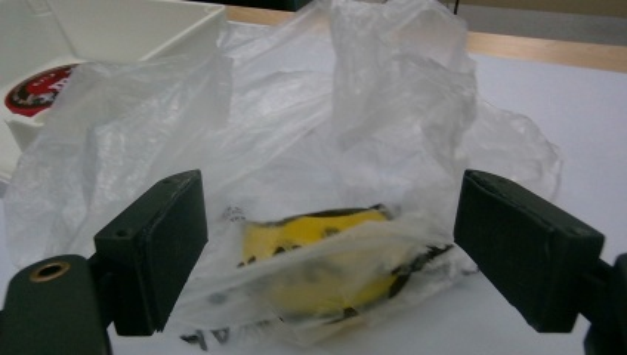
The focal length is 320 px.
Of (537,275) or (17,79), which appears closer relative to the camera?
(537,275)

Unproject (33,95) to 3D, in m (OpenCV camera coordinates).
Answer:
(-0.193, -0.056, 0.220)

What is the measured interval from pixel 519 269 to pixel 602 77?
1.140ft

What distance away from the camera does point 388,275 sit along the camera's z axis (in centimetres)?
16.8

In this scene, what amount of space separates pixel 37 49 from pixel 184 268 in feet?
1.614

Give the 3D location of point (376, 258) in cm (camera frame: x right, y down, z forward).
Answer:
(3.2, 4.1, 16.2)

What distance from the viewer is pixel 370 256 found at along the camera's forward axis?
16.0 centimetres

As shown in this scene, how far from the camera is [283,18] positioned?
516 mm

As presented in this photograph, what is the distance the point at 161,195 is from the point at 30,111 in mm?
206

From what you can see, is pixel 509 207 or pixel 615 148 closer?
pixel 509 207

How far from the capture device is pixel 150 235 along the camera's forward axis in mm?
66

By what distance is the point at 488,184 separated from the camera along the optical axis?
8.6 centimetres

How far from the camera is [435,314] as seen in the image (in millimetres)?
175

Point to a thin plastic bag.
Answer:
(348, 126)

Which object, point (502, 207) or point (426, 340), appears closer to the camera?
point (502, 207)

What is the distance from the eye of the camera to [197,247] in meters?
0.090

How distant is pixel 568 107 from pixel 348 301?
0.888ft

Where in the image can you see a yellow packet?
[318, 259]

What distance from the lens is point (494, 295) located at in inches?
7.05
